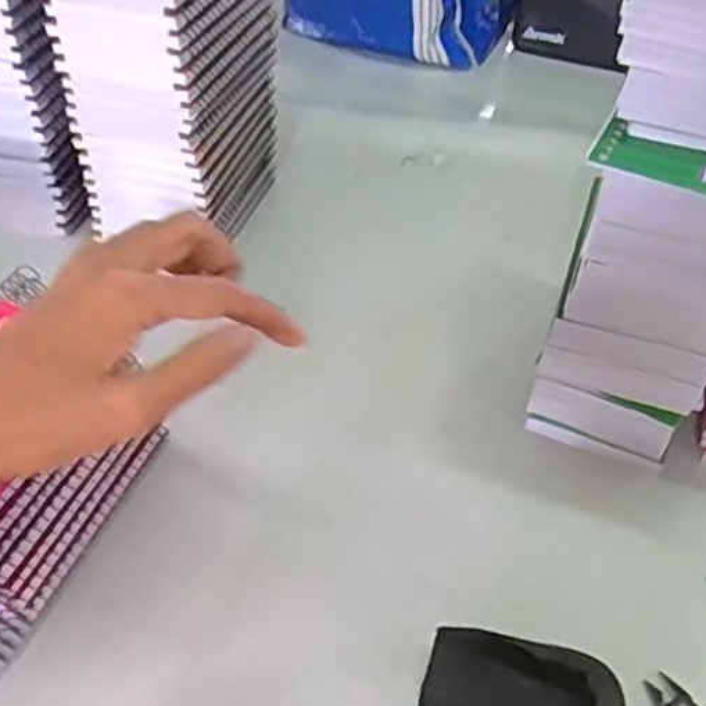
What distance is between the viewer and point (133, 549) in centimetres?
43.6

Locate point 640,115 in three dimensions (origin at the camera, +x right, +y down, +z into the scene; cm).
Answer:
(11.4, -9.4, 32.6)

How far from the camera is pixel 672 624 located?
404 millimetres

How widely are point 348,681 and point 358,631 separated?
25 mm

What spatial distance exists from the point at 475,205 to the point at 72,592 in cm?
39.6

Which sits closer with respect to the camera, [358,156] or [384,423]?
[384,423]

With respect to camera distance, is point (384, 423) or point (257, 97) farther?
point (257, 97)

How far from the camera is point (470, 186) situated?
656mm

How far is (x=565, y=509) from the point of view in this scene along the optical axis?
0.455m

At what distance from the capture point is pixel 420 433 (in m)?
0.490

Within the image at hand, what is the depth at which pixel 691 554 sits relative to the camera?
1.416 ft

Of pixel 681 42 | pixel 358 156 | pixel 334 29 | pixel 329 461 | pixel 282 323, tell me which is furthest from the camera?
pixel 334 29

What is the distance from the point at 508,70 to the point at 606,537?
0.511 m

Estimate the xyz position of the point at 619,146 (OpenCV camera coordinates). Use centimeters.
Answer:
(10.6, -8.2, 32.8)

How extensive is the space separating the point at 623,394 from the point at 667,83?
170mm

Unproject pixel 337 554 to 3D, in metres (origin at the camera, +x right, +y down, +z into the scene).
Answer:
(-0.008, 0.103, 0.433)

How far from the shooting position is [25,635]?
40.2cm

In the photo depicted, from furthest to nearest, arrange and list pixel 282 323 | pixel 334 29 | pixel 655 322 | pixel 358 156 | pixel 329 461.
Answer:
pixel 334 29
pixel 358 156
pixel 329 461
pixel 655 322
pixel 282 323

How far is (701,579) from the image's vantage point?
1.382ft

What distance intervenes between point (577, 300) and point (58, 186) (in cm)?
37.2

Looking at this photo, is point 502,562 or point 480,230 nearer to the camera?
point 502,562

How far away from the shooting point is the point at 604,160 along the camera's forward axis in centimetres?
32.2

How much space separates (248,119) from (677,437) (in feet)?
1.166
